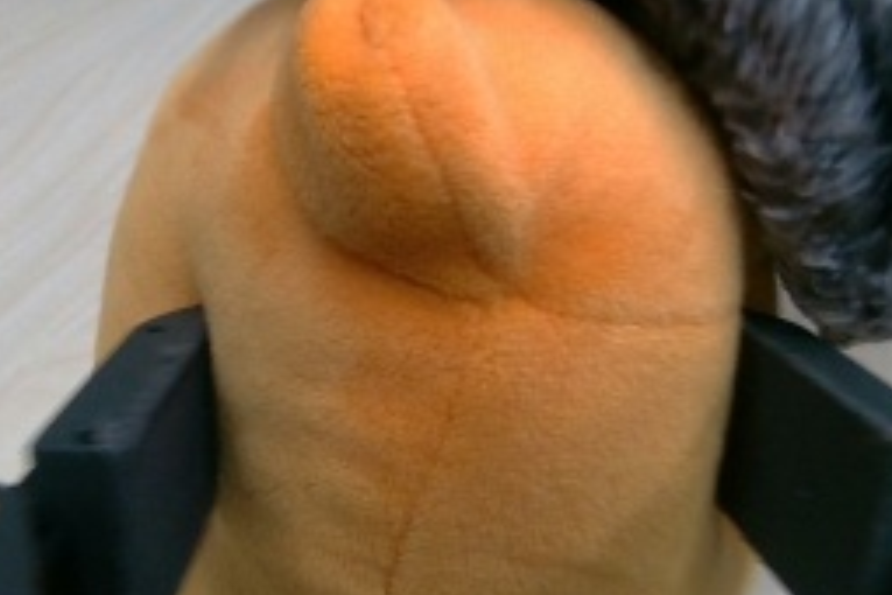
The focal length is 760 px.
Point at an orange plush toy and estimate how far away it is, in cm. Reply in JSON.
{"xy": [449, 222], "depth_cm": 7.0}
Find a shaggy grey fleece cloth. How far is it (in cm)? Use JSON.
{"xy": [872, 75], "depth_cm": 9.2}
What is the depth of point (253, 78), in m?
0.09
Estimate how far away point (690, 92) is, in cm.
8.1
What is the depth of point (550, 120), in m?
0.07
